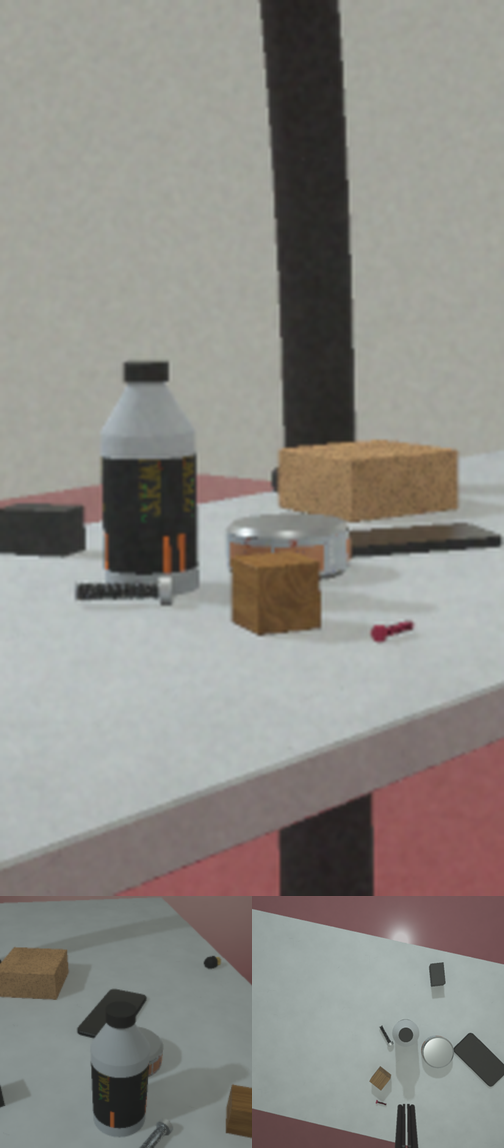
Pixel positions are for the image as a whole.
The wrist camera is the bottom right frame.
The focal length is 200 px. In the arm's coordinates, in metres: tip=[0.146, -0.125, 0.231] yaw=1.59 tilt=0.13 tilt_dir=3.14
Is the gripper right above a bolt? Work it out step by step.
Bolt: pixel (386, 1036)
Where the gripper would land: (405, 1042)
Error right in the picture: about -0.051 m
Error up in the picture: about 0.004 m
Picture right, in the arm's axes = (cos(yaw), sin(yaw)) = (cos(1.59), sin(1.59)) = (-0.019, 1.000)
Picture up, in the arm's axes = (-sin(yaw), cos(yaw)) = (-1.000, -0.019)
Move = error right * picture right + error up * picture up = -0.051 * (-0.019, 1.000) + 0.004 * (-1.000, -0.019) = (-0.003, -0.051) m
New position = tip + move = (0.146, -0.125) + (-0.003, -0.051) = (0.143, -0.176) m
Length of the move = sqrt((-0.003)^2 + (-0.051)^2) = 0.051 m
Lined up (within 0.02 m)? 0.051 >= 0.02, so no
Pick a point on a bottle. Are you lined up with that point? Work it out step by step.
Bottle: pixel (405, 1033)
Where the gripper would land: (405, 1042)
Error right in the picture: about 0.001 m
Error up in the picture: about 0.024 m
Picture right, in the arm's axes = (cos(yaw), sin(yaw)) = (cos(1.59), sin(1.59)) = (-0.019, 1.000)
Picture up, in the arm's axes = (-sin(yaw), cos(yaw)) = (-1.000, -0.019)
Move = error right * picture right + error up * picture up = 0.001 * (-0.019, 1.000) + 0.024 * (-1.000, -0.019) = (-0.024, 0.001) m
New position = tip + move = (0.146, -0.125) + (-0.024, 0.001) = (0.122, -0.124) m
Length of the move = sqrt((-0.024)^2 + 0.001^2) = 0.024 m
Lined up (within 0.02 m)? 0.024 >= 0.02, so no
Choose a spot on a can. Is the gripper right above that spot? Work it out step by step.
Can: pixel (437, 1052)
Where the gripper would land: (405, 1042)
Error right in the picture: about 0.085 m
Error up in the picture: about -0.036 m
Picture right, in the arm's axes = (cos(yaw), sin(yaw)) = (cos(1.59), sin(1.59)) = (-0.019, 1.000)
Picture up, in the arm's axes = (-sin(yaw), cos(yaw)) = (-1.000, -0.019)
Move = error right * picture right + error up * picture up = 0.085 * (-0.019, 1.000) + (-0.036) * (-1.000, -0.019) = (0.034, 0.086) m
New position = tip + move = (0.146, -0.125) + (0.034, 0.086) = (0.180, -0.039) m
Length of the move = sqrt(0.034^2 + 0.086^2) = 0.092 m
Lined up (within 0.02 m)? 0.092 >= 0.02, so no
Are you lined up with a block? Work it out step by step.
Block: pixel (380, 1078)
Where the gripper would land: (405, 1042)
Error right in the picture: about -0.065 m
Error up in the picture: about -0.105 m
Picture right, in the arm's axes = (cos(yaw), sin(yaw)) = (cos(1.59), sin(1.59)) = (-0.019, 1.000)
Picture up, in the arm's axes = (-sin(yaw), cos(yaw)) = (-1.000, -0.019)
Move = error right * picture right + error up * picture up = -0.065 * (-0.019, 1.000) + (-0.105) * (-1.000, -0.019) = (0.106, -0.063) m
New position = tip + move = (0.146, -0.125) + (0.106, -0.063) = (0.252, -0.188) m
Length of the move = sqrt(0.106^2 + (-0.063)^2) = 0.123 m
Lined up (within 0.02 m)? 0.123 >= 0.02, so no
